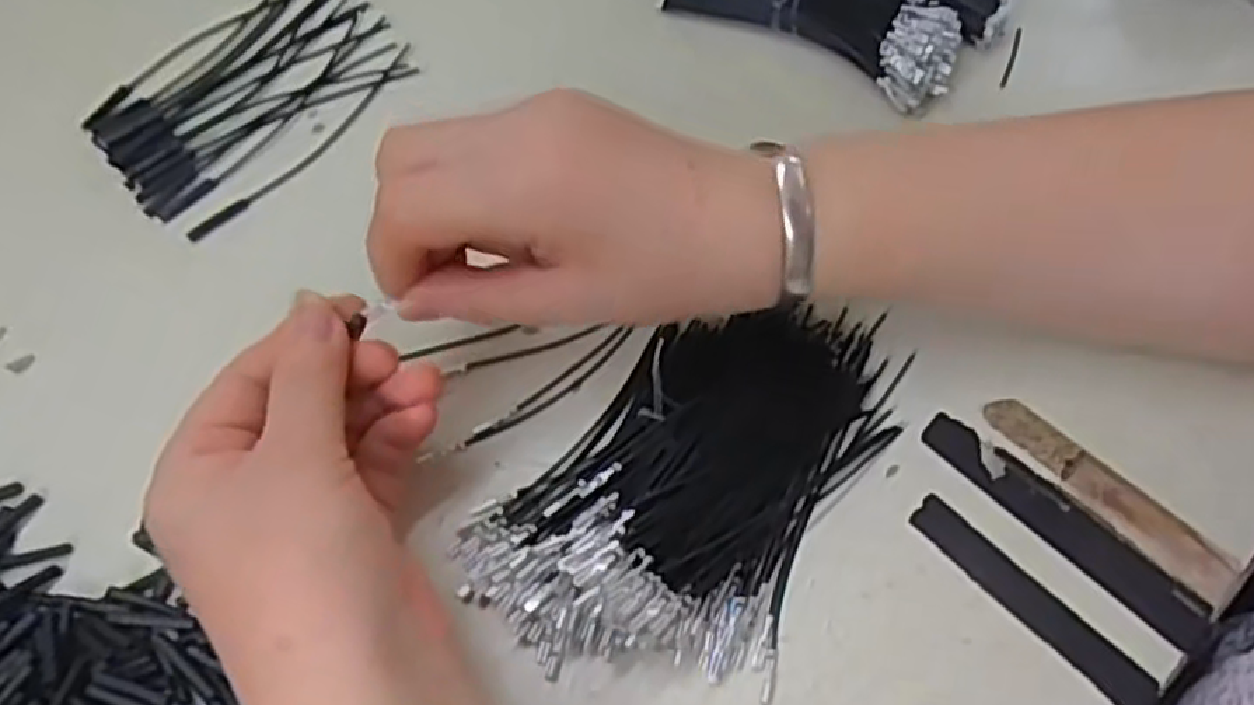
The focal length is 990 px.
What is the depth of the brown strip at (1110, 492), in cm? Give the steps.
Opposite edges: (984, 408), (1233, 591)
Physical size ≈ 11.1 cm
Size in the image = √((1233 − 984)² + (591 − 408)²) = 309 px
Depth = focal length × physical size ÷ size in the image = 990 × 11.1 ÷ 309 = 35.6 cm
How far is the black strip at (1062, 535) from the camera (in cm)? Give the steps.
Opposite edges: (933, 419), (1203, 638)
Physical size ≈ 12.3 cm
Size in the image = √((1203 − 933)² + (638 − 419)²) = 348 px
Depth = focal length × physical size ÷ size in the image = 990 × 12.3 ÷ 348 = 35.0 cm
